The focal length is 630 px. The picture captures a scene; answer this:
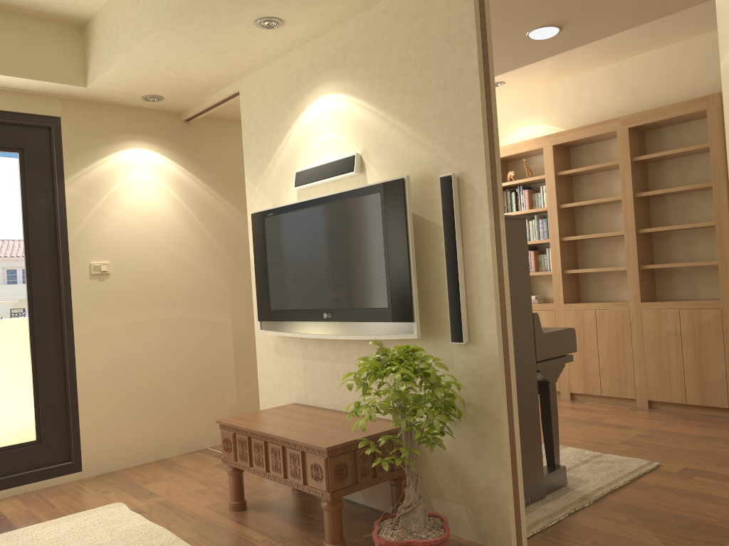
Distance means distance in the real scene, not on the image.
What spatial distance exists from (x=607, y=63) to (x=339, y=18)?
329cm

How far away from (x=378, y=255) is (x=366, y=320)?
0.34 meters

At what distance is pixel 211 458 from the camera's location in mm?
4562

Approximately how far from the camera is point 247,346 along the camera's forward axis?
17.0 feet

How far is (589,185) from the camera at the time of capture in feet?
19.1

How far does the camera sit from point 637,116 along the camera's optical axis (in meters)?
5.17

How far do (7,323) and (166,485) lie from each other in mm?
1469

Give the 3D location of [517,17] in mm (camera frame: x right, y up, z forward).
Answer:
(842, 1405, 3466)

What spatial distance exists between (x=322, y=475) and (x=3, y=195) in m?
2.89

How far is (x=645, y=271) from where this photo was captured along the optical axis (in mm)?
5304

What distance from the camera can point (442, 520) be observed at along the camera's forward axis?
2792 millimetres

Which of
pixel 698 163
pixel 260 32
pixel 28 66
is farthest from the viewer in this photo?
pixel 698 163

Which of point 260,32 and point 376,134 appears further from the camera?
point 260,32

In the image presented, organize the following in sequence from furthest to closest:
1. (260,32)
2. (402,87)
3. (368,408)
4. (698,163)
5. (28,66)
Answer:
(698,163)
(28,66)
(260,32)
(402,87)
(368,408)

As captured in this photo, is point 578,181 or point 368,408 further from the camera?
point 578,181

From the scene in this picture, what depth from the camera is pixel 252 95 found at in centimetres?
409

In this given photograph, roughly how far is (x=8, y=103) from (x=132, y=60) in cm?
102

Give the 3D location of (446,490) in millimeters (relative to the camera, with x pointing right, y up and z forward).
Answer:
(383, -1021, 2964)

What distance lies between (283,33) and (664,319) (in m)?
3.69

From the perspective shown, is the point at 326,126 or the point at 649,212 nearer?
the point at 326,126

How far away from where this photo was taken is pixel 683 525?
288cm

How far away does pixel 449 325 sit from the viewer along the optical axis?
9.36ft

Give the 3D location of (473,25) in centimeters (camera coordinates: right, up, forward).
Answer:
(47, 107, 273)
